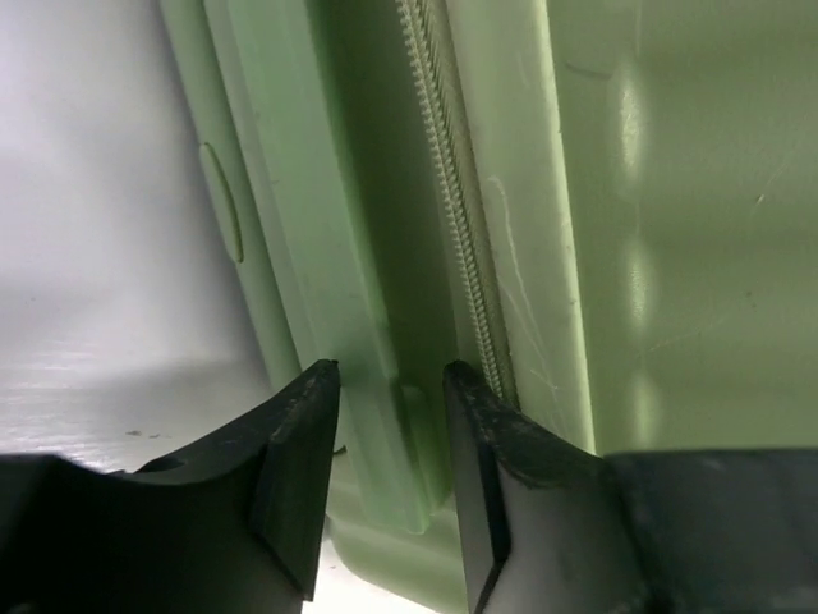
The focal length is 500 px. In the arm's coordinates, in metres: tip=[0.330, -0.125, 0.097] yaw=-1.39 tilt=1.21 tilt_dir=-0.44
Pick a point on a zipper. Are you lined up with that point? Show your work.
Zipper: at (424, 22)
Going straight down, the gripper lands at: (399, 361)
Gap right in the image ≈ -0.031 m, ignoring height (the point only appears right of the landing spot because of the viewpoint)
Gap up in the image ≈ 0.078 m
Image right, in the arm's axes = (cos(yaw), sin(yaw)) = (cos(-1.39), sin(-1.39)) = (0.180, -0.984)
Image up, in the arm's axes = (-sin(yaw), cos(yaw)) = (0.984, 0.180)
Move = gap right · image right + gap up · image up = -0.031 · (0.180, -0.984) + 0.078 · (0.984, 0.180) = (0.071, 0.045) m
Target = tip + move = (0.330, -0.125) + (0.071, 0.045) = (0.401, -0.080) m
Distance to move = √(0.071² + 0.045²) = 0.084 m
Lined up (within 0.02 m)? 0.084 ≥ 0.02, so no
